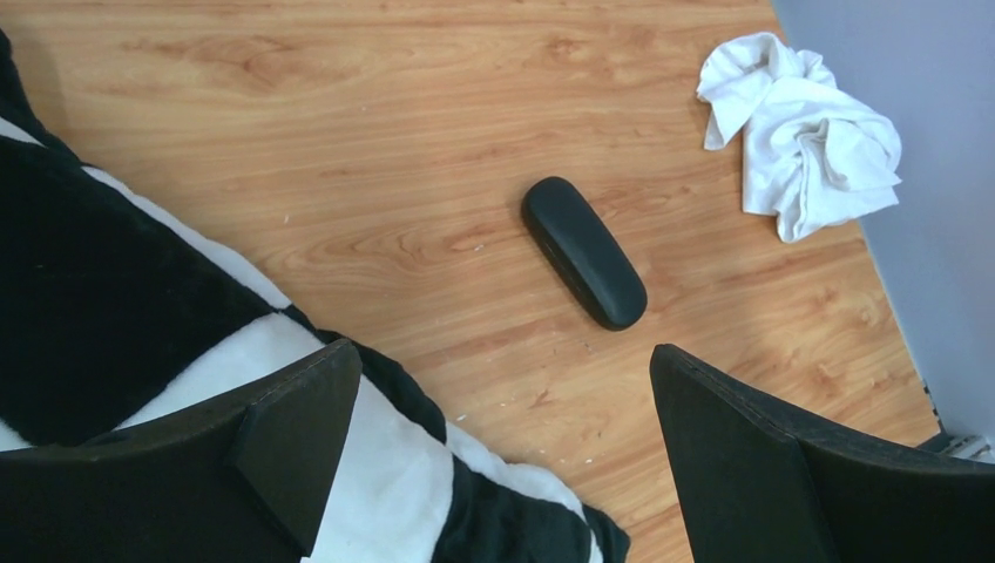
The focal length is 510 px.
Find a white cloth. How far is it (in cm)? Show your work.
Position in the image: (820, 146)
Edge pixels: (739, 39), (850, 219)
Apparent size = sqrt((850 - 739)^2 + (219 - 39)^2) = 211 px
Real size: about 25.3 cm
Depth = focal length * real size / apparent size = 510 * 25.3 / 211 = 61.2 cm
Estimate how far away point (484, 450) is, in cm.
37.9
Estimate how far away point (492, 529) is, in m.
0.294
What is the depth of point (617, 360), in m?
0.492
